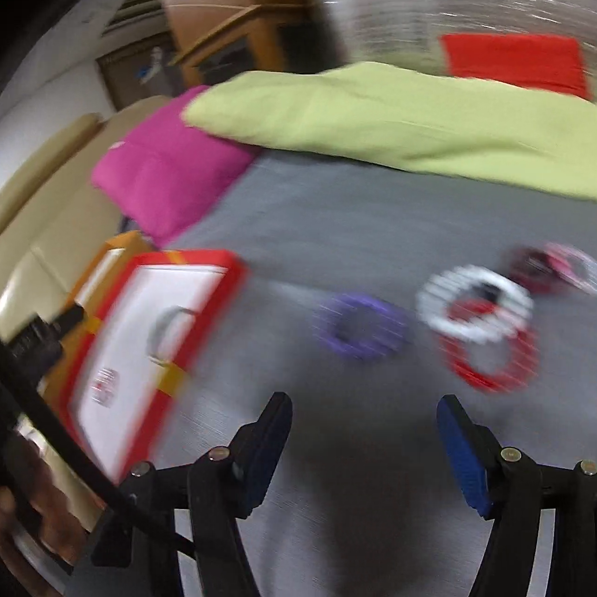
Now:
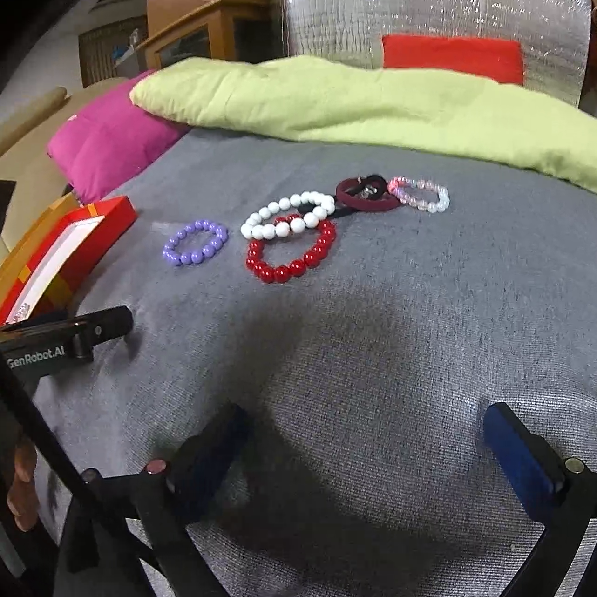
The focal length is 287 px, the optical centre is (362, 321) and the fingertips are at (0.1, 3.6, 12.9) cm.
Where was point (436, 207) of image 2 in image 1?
out of view
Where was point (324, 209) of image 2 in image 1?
[516, 301]
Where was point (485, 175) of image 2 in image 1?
out of view
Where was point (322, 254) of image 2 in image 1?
[532, 359]
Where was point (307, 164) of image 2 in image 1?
[447, 216]
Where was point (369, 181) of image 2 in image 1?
[532, 254]
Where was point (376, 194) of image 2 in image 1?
[542, 272]
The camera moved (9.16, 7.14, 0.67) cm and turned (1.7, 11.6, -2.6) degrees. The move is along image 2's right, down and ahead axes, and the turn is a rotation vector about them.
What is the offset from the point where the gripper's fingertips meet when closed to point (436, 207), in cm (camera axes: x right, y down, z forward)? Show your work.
Match in image 1: out of view, so can't triangulate
Depth by eye ≈ 20.1 cm
Right of the camera ≈ 5.6 cm
Down from the camera ≈ -8.7 cm
From the fingertips = (right, down, depth) − fingertips = (5.6, -8.7, 20.1) − (0.1, 3.6, 12.9) = (5.5, -12.3, 7.2) cm
Would closing now pinch that exact spot? no
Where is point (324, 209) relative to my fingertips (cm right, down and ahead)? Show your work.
Match in image 1: (516, 301)
Lens distortion: too large to triangulate
Depth by eye ≈ 17.7 cm
Right of the camera ≈ -2.5 cm
Down from the camera ≈ -7.4 cm
From the fingertips = (right, down, depth) − fingertips = (-2.5, -7.4, 17.7) − (0.1, 3.6, 12.9) = (-2.6, -11.0, 4.8) cm
Would closing now pinch that exact spot? no
